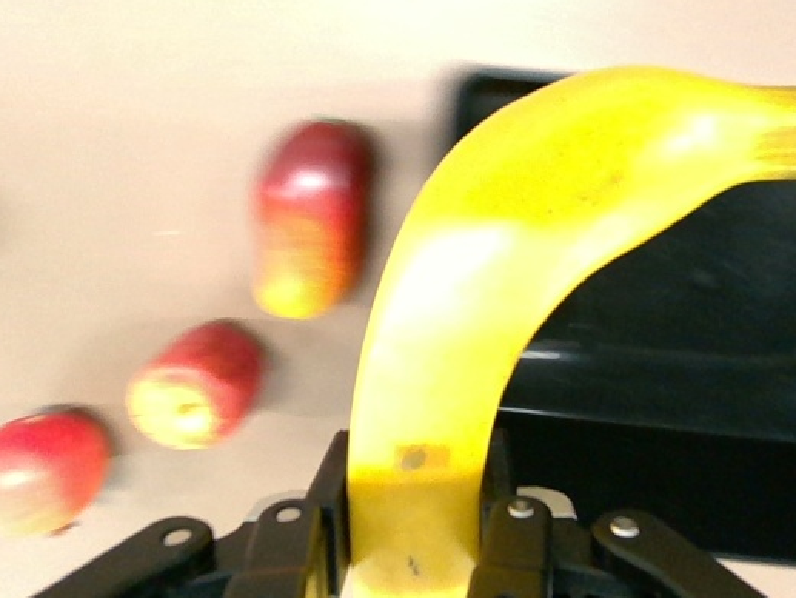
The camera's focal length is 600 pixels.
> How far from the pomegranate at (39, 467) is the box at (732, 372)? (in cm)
45.1 centimeters
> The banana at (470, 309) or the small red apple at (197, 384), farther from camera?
the small red apple
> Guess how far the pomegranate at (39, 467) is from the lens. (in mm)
379 millimeters
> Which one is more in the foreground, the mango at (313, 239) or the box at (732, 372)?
the mango
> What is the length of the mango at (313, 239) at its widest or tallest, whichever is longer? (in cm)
11.0 centimeters
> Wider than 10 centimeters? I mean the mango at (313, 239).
no
